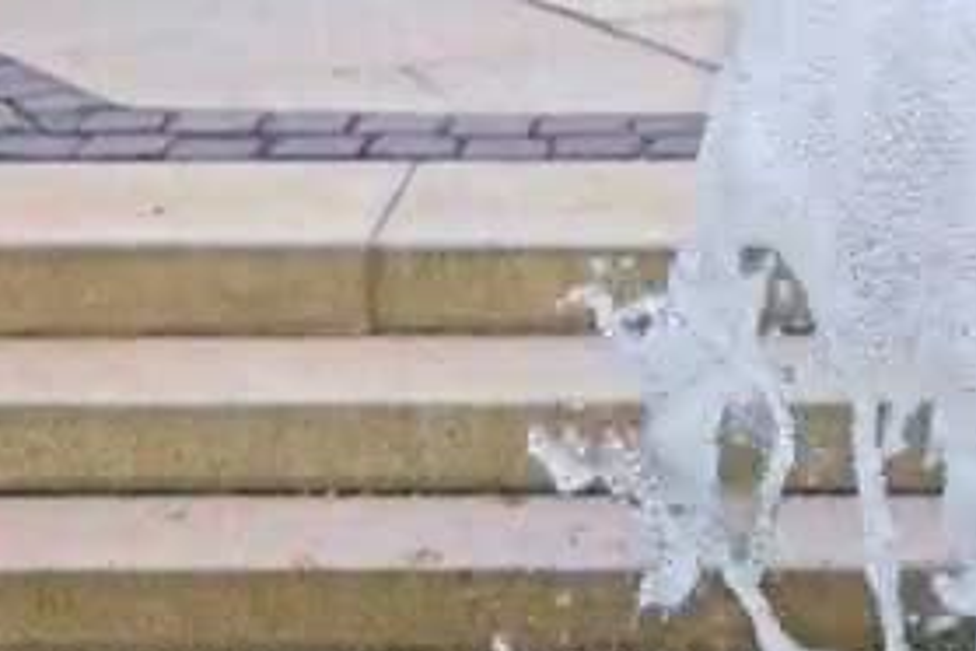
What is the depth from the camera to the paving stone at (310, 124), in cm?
698.8
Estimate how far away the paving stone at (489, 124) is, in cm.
694.5
